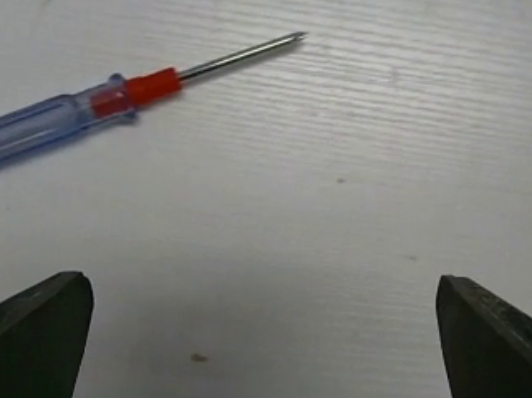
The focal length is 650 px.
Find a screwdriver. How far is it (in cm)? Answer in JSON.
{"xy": [62, 118], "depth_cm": 26.5}
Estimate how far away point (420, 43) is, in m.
0.29
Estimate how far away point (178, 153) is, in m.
0.28
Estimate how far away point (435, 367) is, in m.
0.30
